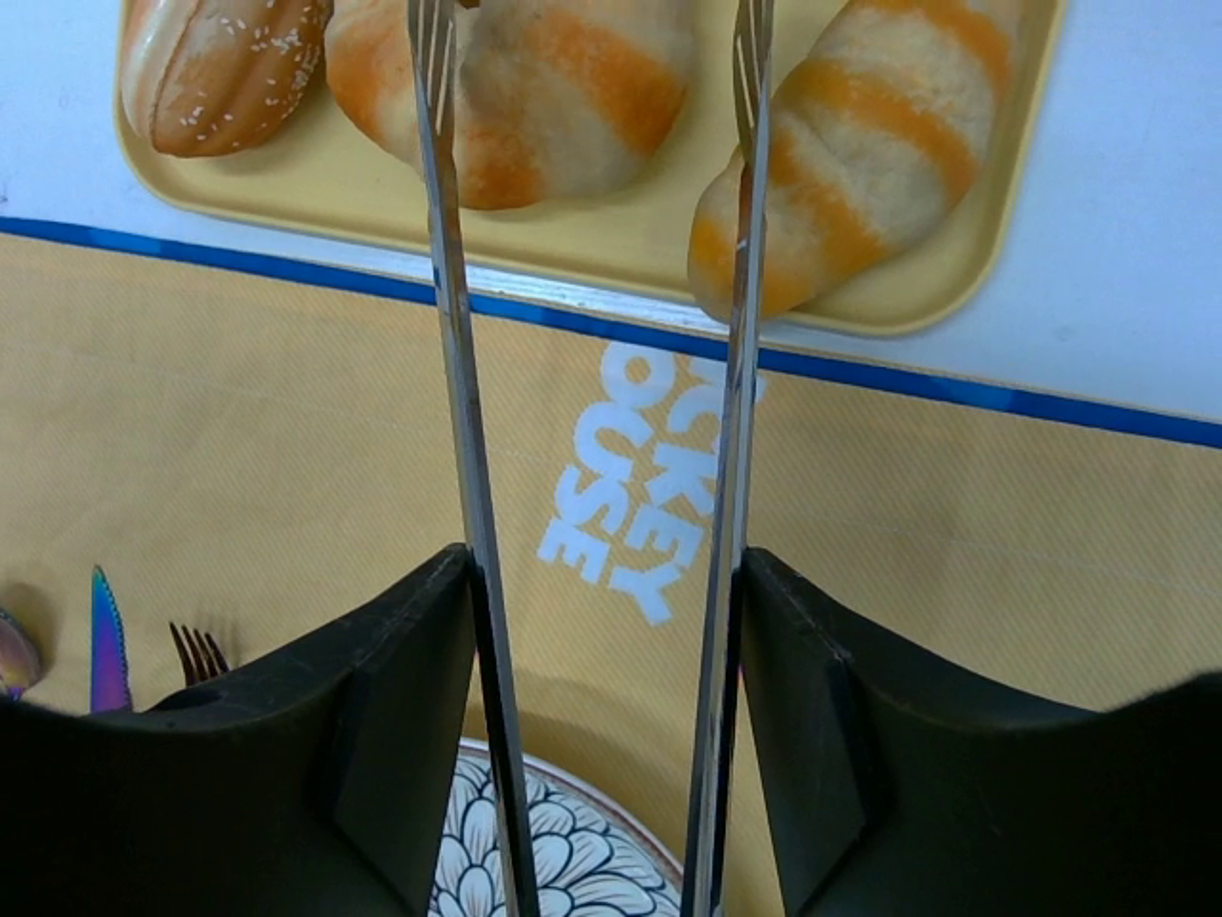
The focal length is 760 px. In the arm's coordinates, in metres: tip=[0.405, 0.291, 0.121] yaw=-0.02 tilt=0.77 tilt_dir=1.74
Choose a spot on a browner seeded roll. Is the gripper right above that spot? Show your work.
Browner seeded roll: pixel (210, 79)
Spot straight below the gripper: (669, 483)
Error right in the image ≈ -0.137 m
Error up in the image ≈ 0.129 m
Image right, in the arm's axes = (cos(yaw), sin(yaw)) = (cos(-0.02), sin(-0.02)) = (1.000, -0.020)
Image up, in the arm's axes = (-sin(yaw), cos(yaw)) = (0.020, 1.000)
Move = error right × image right + error up × image up = -0.137 × (1.000, -0.020) + 0.129 × (0.020, 1.000) = (-0.134, 0.132) m
Goal = tip + move = (0.405, 0.291) + (-0.134, 0.132) = (0.271, 0.423) m
Distance to move = √((-0.134)² + 0.132²) = 0.188 m
Lined up (within 0.02 m)? 0.188 ≥ 0.02, so no
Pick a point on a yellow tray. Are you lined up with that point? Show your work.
Yellow tray: pixel (621, 234)
Spot straight below the gripper: (669, 483)
Error right in the image ≈ -0.016 m
Error up in the image ≈ 0.084 m
Image right, in the arm's axes = (cos(yaw), sin(yaw)) = (cos(-0.02), sin(-0.02)) = (1.000, -0.020)
Image up, in the arm's axes = (-sin(yaw), cos(yaw)) = (0.020, 1.000)
Move = error right × image right + error up × image up = -0.016 × (1.000, -0.020) + 0.084 × (0.020, 1.000) = (-0.014, 0.084) m
Goal = tip + move = (0.405, 0.291) + (-0.014, 0.084) = (0.391, 0.375) m
Distance to move = √((-0.014)² + 0.084²) = 0.085 m
Lined up (within 0.02 m)? 0.085 ≥ 0.02, so no
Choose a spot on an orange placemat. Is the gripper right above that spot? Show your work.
Orange placemat: pixel (287, 438)
Spot straight below the gripper: (669, 483)
Error right in the image ≈ -0.144 m
Error up in the image ≈ 0.014 m
Image right, in the arm's axes = (cos(yaw), sin(yaw)) = (cos(-0.02), sin(-0.02)) = (1.000, -0.020)
Image up, in the arm's axes = (-sin(yaw), cos(yaw)) = (0.020, 1.000)
Move = error right × image right + error up × image up = -0.144 × (1.000, -0.020) + 0.014 × (0.020, 1.000) = (-0.144, 0.017) m
Goal = tip + move = (0.405, 0.291) + (-0.144, 0.017) = (0.261, 0.308) m
Distance to move = √((-0.144)² + 0.017²) = 0.145 m
Lined up (within 0.02 m)? 0.145 ≥ 0.02, so no
